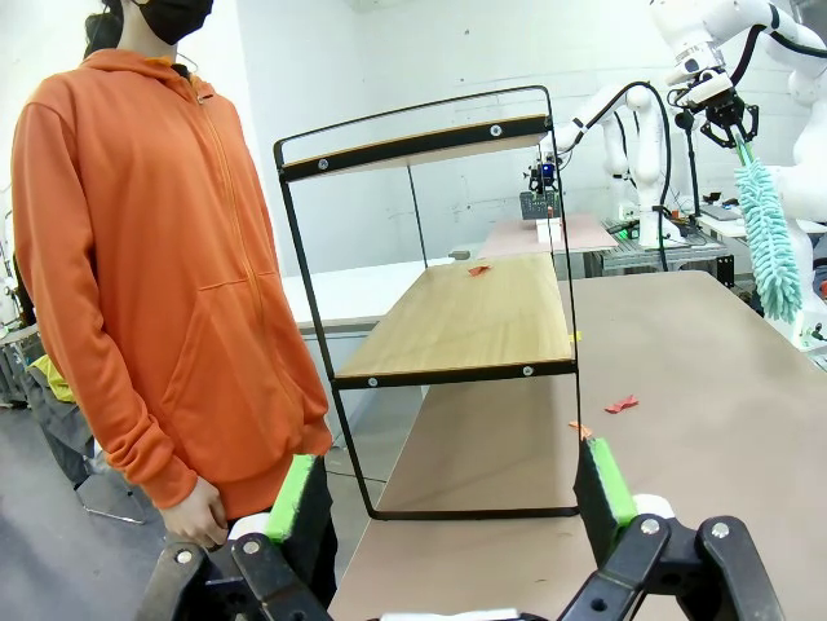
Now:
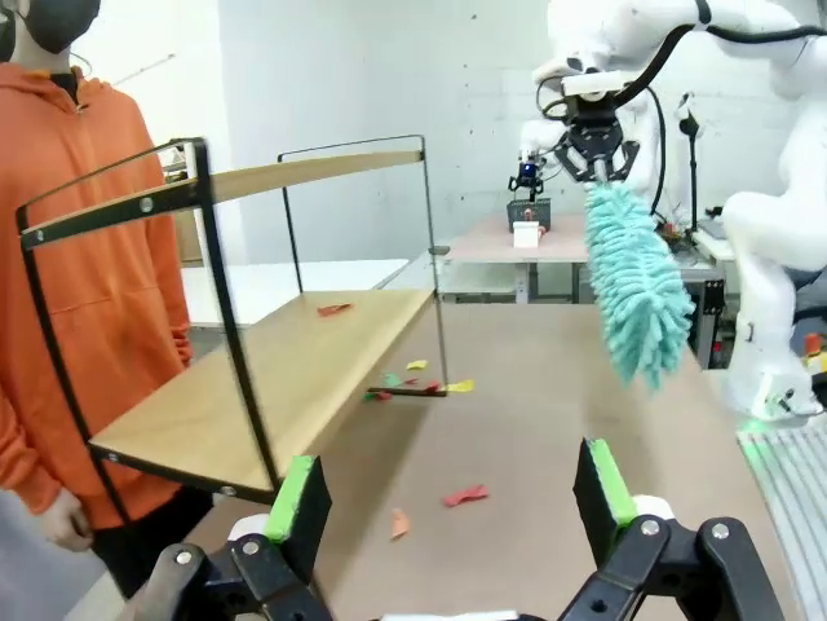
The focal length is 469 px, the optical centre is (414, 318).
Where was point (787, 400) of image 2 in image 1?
[818, 332]
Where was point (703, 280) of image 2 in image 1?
[714, 257]
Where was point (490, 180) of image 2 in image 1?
[493, 188]
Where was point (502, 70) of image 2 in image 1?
[497, 81]
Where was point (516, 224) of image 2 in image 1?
[538, 221]
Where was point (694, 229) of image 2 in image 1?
[697, 214]
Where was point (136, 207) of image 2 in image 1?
[482, 130]
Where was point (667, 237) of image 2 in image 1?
[676, 222]
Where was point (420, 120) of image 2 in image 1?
hidden
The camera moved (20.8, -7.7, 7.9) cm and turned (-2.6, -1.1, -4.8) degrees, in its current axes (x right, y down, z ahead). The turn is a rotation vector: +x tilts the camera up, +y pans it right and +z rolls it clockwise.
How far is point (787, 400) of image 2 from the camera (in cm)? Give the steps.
Match in image 1: (818, 332)
Lens distortion: too large to triangulate
Depth ≈ 65.7 cm
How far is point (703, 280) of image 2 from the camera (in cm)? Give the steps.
Match in image 1: (714, 257)
Lens distortion: too large to triangulate
Depth ≈ 163.1 cm
